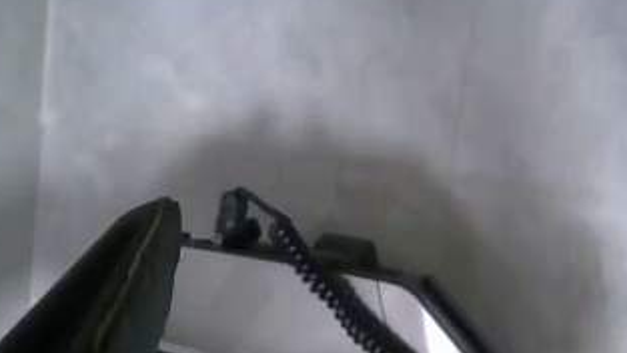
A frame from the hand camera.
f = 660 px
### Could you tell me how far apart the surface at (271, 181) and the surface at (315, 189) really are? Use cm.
5.7 cm

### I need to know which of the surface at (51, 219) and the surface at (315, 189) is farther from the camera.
the surface at (51, 219)

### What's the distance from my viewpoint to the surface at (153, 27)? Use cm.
83.9 cm

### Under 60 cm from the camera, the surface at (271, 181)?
no

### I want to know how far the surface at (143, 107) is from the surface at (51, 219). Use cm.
20.6 cm

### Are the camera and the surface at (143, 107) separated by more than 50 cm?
yes

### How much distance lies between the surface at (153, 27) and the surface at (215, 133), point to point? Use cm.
15.3 cm

